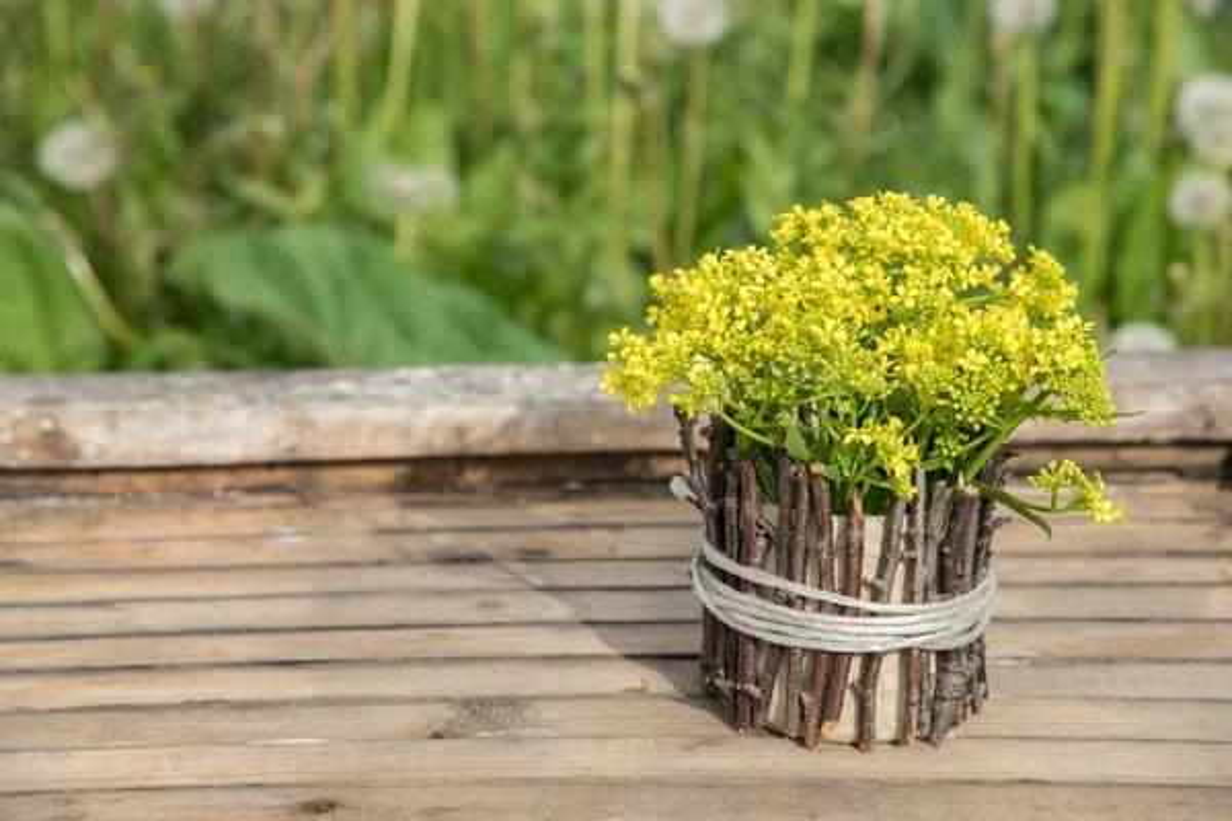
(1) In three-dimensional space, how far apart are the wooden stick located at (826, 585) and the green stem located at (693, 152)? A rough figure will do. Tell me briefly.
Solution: ~30 inches
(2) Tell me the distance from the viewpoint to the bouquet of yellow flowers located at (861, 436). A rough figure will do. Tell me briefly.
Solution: I'd say 30 inches.
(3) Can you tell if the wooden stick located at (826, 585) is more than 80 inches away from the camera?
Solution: No
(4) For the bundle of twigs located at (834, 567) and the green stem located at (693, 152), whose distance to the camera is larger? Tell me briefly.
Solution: The farther one is the green stem.
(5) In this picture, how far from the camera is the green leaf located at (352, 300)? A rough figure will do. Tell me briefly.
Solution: 53 inches.
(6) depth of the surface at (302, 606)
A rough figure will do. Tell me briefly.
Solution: It's about 37 inches away.
